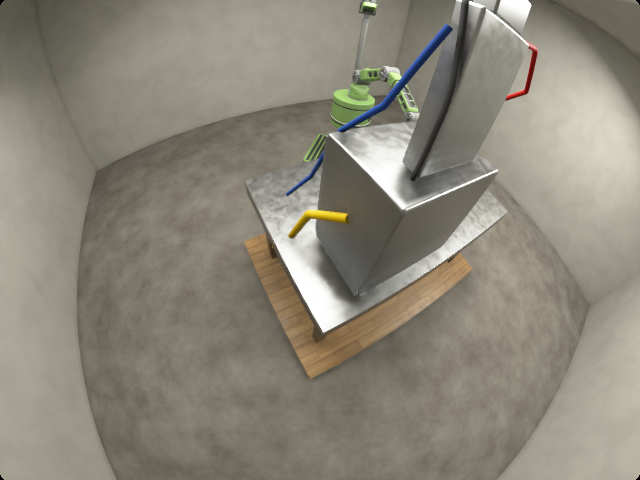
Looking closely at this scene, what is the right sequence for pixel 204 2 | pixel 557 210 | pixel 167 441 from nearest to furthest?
pixel 167 441 < pixel 204 2 < pixel 557 210

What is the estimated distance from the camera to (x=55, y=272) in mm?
1291

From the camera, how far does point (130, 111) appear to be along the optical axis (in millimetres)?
2371

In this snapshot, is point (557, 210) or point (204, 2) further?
point (557, 210)

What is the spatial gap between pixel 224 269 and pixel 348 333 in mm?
1167

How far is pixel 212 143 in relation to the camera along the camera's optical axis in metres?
2.996

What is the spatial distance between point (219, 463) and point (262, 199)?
6.171 ft

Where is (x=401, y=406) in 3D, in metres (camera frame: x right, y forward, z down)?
(0.615, 1.428, 1.256)

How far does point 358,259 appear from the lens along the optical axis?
2.837ft

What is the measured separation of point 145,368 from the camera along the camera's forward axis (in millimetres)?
1372

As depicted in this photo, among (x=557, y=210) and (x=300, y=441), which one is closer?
(x=300, y=441)

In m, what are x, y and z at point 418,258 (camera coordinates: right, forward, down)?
(0.476, 1.087, 0.089)

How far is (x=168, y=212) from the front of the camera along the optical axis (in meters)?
2.253

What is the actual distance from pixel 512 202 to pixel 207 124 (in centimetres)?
511.3

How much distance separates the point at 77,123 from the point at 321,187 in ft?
13.026

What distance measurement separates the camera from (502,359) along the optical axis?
1.618 metres

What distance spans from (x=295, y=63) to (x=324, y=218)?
367.8 centimetres

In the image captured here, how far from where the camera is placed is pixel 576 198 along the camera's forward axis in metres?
1.942

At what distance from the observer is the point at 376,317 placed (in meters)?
1.802

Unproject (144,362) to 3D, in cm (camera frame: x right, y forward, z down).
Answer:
(-142.8, 139.8, 99.7)

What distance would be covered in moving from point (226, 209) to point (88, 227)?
2.010 m

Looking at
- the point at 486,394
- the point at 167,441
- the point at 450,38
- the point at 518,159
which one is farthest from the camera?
the point at 518,159

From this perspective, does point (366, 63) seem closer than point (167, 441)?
No
